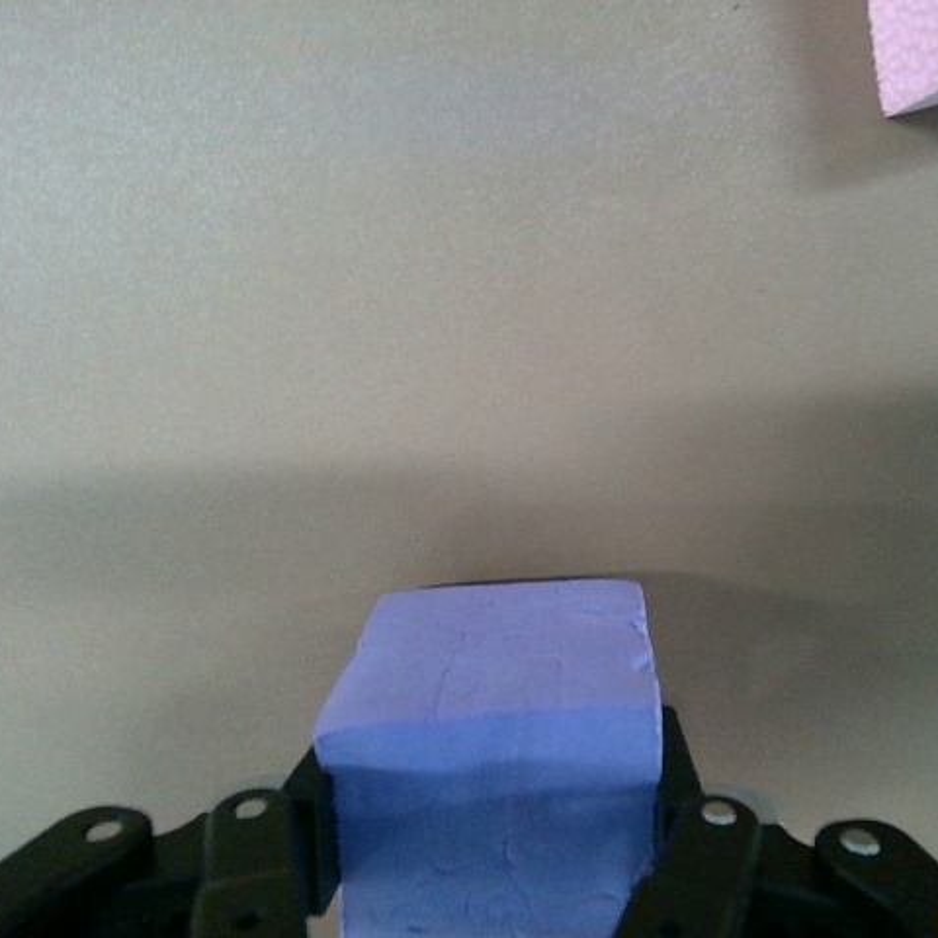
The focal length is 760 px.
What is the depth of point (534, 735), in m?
0.120
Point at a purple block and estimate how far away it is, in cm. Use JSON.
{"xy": [491, 727], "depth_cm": 12.0}
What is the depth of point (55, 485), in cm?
17.7
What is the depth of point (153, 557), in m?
0.181
